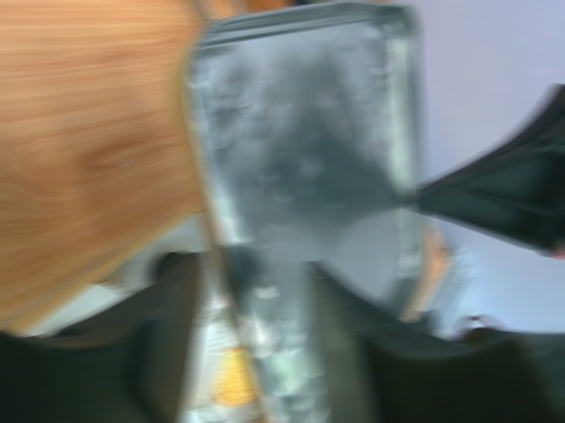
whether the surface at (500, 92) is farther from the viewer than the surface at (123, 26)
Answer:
yes
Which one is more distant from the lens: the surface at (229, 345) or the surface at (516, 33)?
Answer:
the surface at (516, 33)
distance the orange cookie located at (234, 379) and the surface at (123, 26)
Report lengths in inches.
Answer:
approx. 12.8 inches
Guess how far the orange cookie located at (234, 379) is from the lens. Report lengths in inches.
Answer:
approx. 12.6 inches
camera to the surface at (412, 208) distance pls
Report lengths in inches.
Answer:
approx. 10.5 inches
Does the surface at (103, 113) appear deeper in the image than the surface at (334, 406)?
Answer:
yes
